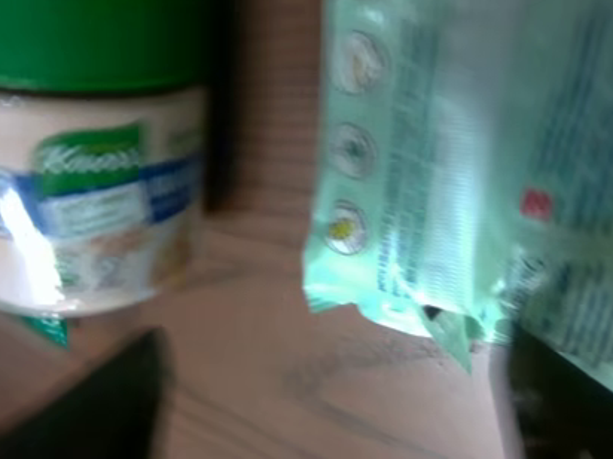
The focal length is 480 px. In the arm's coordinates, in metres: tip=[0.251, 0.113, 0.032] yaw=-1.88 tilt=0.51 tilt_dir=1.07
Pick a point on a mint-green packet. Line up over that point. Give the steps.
Mint-green packet: pixel (545, 49)
Going straight down, the gripper lands at: (372, 307)
Offset right in the picture ~ 0.030 m
Offset up in the picture ~ 0.060 m
Picture right, in the arm's axes = (cos(yaw), sin(yaw)) = (cos(-1.88), sin(-1.88)) = (-0.304, -0.953)
Picture up, in the arm's axes = (-sin(yaw), cos(yaw)) = (0.953, -0.304)
Move = offset right * picture right + offset up * picture up = 0.030 * (-0.304, -0.953) + 0.060 * (0.953, -0.304) = (0.048, -0.047) m
Target = tip + move = (0.251, 0.113) + (0.048, -0.047) = (0.299, 0.066) m
Distance to move = sqrt(0.048**2 + (-0.047)**2) = 0.067 m
Lined up already (within 0.02 m)? 0.067 >= 0.02, so no
